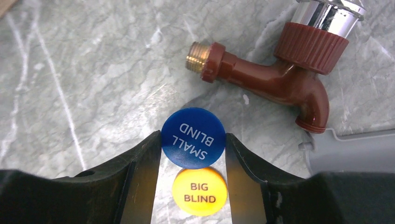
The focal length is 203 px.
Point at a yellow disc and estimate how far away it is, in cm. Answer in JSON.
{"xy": [199, 191], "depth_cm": 17.8}
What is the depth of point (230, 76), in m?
0.134
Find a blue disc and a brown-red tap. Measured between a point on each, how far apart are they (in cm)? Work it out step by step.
Blue disc: pixel (193, 140), depth ≈ 14.7 cm
Brown-red tap: pixel (275, 79), depth ≈ 13.1 cm
Gap across the image ≈ 6.8 cm
Depth gap = 14.7 − 13.1 = 1.6 cm
Straight-line distance = √(gap across the image² + depth gap²) = √(6.8² + 1.6²) = 7.0 cm
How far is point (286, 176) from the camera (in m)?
0.072
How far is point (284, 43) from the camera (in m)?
0.121
